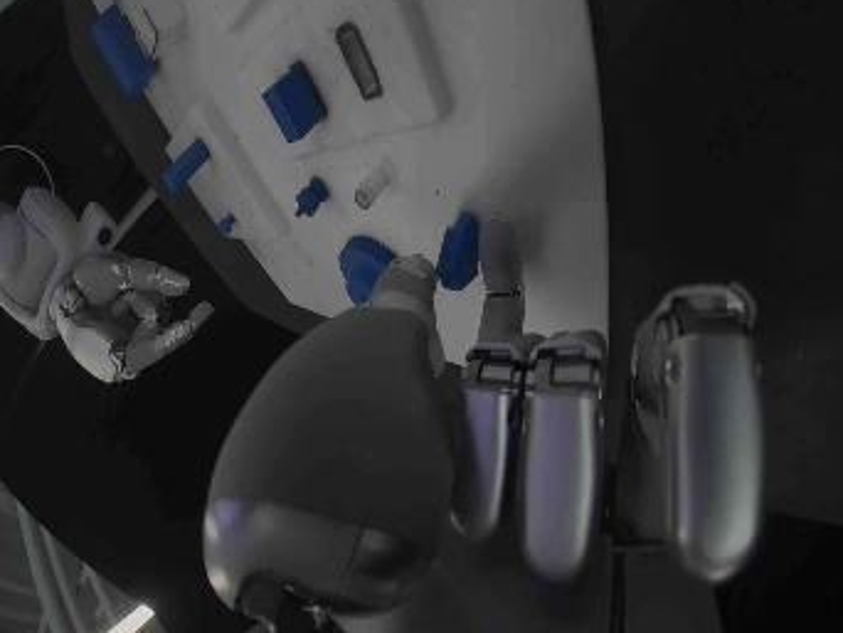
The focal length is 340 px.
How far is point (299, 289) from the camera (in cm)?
32.8
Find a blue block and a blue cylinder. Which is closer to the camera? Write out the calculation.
Blue block: at (294, 102), depth ≈ 11.7 cm
Blue cylinder: at (178, 176), depth ≈ 19.0 cm
Comparison: 11.7 < 19.0
Closer to the camera: blue block
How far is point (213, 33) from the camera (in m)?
0.138
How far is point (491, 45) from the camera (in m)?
0.088
